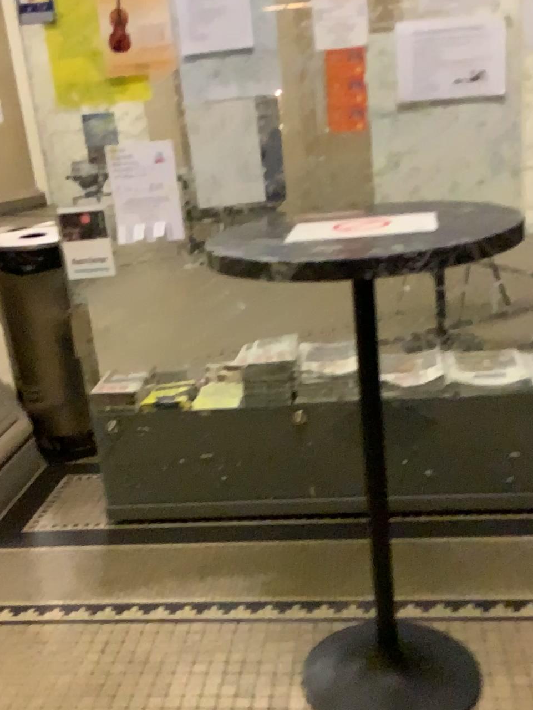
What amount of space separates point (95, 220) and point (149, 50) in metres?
0.54

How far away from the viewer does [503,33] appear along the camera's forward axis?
8.02 ft

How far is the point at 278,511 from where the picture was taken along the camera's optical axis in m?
2.99

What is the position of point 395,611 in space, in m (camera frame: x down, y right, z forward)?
(0.71, 0.35, 2.39)

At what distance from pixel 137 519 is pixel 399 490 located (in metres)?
0.91

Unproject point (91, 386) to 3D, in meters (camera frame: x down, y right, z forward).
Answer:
(0.11, -0.59, 2.96)

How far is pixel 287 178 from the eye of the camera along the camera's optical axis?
8.78ft

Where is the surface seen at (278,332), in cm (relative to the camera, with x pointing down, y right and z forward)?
(-7, 4, 284)

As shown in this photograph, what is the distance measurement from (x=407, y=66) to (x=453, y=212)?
0.80m

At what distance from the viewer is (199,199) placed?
271cm

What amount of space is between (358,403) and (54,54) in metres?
1.40

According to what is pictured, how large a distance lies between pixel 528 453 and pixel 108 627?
56.1 inches

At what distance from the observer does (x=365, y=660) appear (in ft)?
7.18

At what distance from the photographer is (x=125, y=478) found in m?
3.03

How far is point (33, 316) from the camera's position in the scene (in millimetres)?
3539

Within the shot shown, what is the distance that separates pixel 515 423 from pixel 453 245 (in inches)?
52.3

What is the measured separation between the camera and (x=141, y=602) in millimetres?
2568

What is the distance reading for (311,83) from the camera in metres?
2.56
